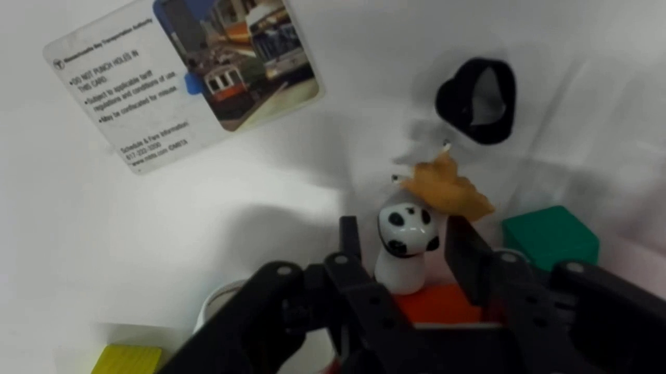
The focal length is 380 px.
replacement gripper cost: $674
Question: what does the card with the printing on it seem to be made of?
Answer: thin plastic, by the look of it

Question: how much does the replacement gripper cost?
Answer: $674

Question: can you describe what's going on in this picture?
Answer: a black gripper reaches in from the bottom, with its fingers on either side of a small black and white panda figure. around it on a white surface are a tan toy-like piece, a green block, a black loop, something yellow in the corner and a printed transit card. there's also something red-orange just below the panda.

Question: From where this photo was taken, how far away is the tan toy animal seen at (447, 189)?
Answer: It's 15.3 centimeters away.

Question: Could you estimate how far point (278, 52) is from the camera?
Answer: 13.8 centimeters, roughly.

